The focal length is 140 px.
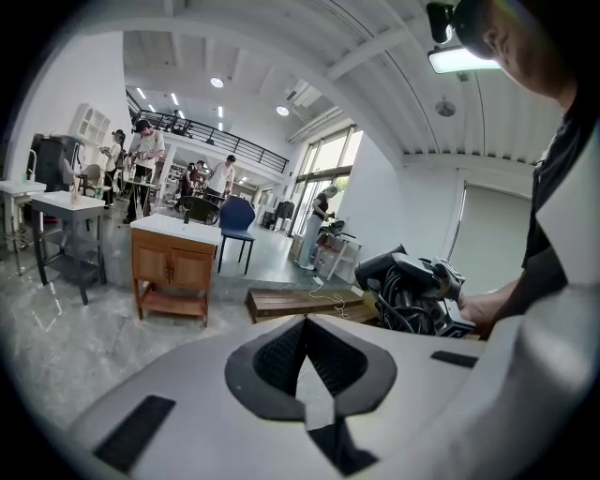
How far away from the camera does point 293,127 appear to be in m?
5.720

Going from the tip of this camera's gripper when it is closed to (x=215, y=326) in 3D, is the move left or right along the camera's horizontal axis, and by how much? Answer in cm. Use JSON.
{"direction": "left", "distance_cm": 72.6}

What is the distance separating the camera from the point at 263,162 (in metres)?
5.942

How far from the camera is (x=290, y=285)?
171.7 centimetres

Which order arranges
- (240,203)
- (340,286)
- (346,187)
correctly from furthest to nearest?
(346,187)
(340,286)
(240,203)

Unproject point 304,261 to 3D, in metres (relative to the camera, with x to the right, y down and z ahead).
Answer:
(0.059, 0.370, 2.474)

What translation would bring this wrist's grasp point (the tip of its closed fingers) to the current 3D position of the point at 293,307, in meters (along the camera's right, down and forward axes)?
(-0.079, 0.642, 1.258)

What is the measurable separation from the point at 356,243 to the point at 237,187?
21.378 ft

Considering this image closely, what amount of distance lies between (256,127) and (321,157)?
3413 mm

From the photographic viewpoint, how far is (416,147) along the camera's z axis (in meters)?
1.696

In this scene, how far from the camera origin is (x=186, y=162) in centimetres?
487.7

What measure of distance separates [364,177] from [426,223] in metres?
1.623

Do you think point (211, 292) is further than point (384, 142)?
No

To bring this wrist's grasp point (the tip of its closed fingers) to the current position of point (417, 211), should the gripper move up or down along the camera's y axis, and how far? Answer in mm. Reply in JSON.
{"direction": "up", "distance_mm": 497}

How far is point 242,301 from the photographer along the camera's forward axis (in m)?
1.439

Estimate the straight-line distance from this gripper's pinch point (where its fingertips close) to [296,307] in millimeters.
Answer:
1442

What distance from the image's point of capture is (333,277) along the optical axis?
8.044 ft

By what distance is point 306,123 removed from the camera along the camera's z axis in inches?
193.97

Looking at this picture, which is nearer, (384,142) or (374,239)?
(384,142)

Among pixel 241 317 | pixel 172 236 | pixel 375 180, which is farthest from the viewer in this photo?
pixel 375 180

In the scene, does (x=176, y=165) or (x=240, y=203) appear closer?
(x=240, y=203)

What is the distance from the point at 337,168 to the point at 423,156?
2546mm

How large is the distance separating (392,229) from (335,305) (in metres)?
1.529

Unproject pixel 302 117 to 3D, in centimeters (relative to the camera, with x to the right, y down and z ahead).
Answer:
(6.0, -499.3, 470.0)

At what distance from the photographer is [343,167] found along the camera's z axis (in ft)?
12.338

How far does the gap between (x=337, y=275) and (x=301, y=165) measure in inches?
199.86

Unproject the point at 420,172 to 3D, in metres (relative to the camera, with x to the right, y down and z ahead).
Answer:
(1.965, -1.124, 1.785)
